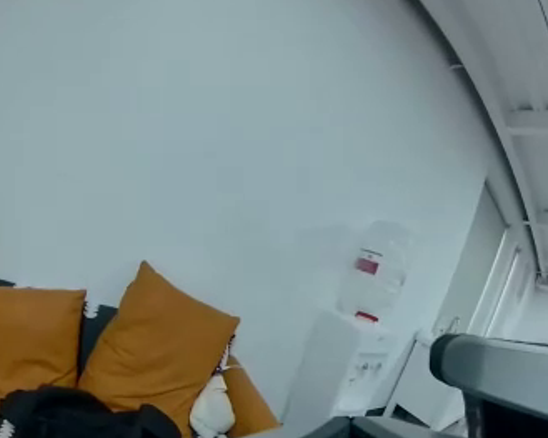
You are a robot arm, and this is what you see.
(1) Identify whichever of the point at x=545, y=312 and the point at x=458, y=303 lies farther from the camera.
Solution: That would be the point at x=545, y=312.
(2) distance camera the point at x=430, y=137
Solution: That's 1.48 m.
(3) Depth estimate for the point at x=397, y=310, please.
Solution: About 1.47 m from the camera.
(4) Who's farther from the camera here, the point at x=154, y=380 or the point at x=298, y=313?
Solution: It would be the point at x=298, y=313.
